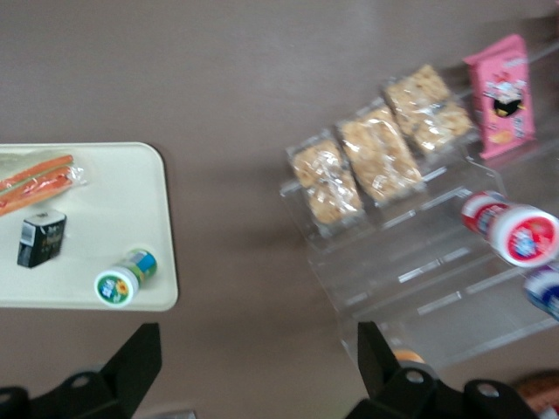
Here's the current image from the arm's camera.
Operator: Depth reading at pixel (389, 248)?
Robot: About 0.49 meters
Operator: For my depth test, please say which of pixel (268, 374) and pixel (398, 51) is the farther object.
Robot: Pixel (268, 374)
Operator: Could you estimate how far pixel (204, 346) is from the camera?
Robot: About 0.56 meters
